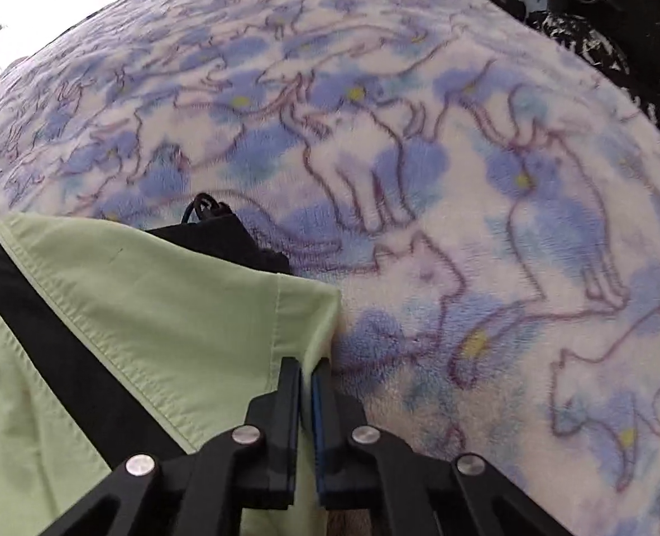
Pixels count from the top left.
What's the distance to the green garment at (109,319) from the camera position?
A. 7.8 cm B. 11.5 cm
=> B
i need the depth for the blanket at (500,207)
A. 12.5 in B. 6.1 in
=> B
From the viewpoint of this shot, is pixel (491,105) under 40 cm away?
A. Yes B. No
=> A
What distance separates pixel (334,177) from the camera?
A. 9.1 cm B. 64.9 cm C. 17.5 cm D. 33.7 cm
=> C
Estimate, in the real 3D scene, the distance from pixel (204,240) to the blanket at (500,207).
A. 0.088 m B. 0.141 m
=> B
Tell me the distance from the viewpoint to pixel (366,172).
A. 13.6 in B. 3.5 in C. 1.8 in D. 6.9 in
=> D
